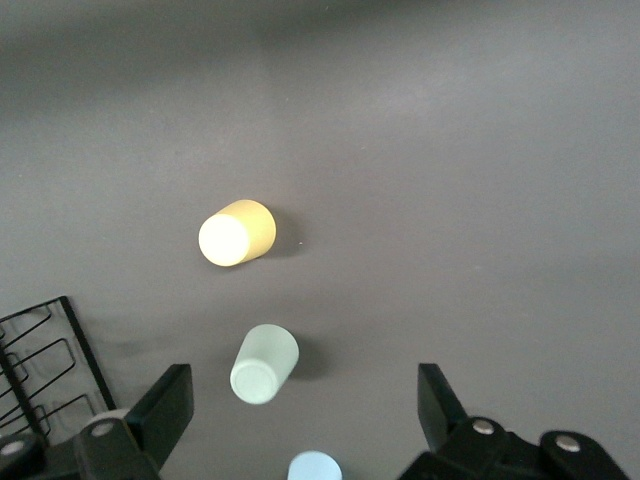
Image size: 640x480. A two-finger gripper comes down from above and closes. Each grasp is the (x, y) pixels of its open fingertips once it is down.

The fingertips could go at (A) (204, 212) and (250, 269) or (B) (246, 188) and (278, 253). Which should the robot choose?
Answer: A

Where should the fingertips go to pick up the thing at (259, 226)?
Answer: [[219, 202], [253, 265]]

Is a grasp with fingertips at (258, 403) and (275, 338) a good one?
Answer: Yes

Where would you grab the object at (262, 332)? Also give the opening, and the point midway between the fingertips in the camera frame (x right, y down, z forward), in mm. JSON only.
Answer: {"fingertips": [[230, 352], [292, 382]], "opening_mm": 81, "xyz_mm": [-73, 150, 459]}

